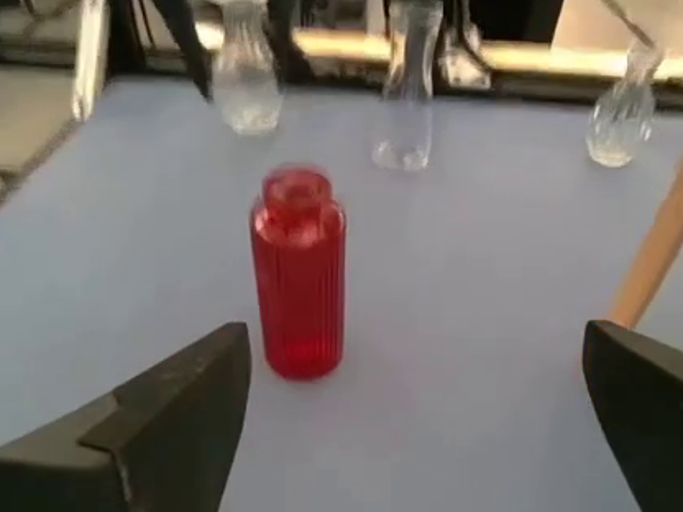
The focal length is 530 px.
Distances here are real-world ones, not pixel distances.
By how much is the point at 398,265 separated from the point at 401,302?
0.041 meters

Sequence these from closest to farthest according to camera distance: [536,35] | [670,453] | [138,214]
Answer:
[670,453], [138,214], [536,35]

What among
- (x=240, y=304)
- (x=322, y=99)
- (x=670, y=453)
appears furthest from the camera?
(x=322, y=99)

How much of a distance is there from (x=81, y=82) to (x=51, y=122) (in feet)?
6.551

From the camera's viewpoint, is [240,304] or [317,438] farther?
[240,304]

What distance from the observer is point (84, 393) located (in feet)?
1.080

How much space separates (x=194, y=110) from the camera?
606 millimetres

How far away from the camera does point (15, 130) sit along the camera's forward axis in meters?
2.262

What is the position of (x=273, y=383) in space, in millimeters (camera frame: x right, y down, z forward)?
(-42, 79, 335)

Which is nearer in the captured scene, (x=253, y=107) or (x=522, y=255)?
(x=522, y=255)

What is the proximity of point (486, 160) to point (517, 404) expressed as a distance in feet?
0.948

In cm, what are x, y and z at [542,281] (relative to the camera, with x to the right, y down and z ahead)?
(15.6, 2.0, 40.7)

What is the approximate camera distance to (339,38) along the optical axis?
75.9 centimetres

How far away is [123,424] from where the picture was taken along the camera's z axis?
0.065 m

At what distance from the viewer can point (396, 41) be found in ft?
1.560

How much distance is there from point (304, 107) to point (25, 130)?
2.109 meters

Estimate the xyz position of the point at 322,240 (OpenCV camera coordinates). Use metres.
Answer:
(-0.009, -0.008, 0.276)

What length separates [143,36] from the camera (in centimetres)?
67.3

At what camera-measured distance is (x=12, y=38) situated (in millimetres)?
710

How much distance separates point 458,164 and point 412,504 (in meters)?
0.345

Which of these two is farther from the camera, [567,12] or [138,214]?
[567,12]

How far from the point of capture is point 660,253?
0.267 meters

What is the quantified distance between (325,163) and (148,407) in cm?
47.2
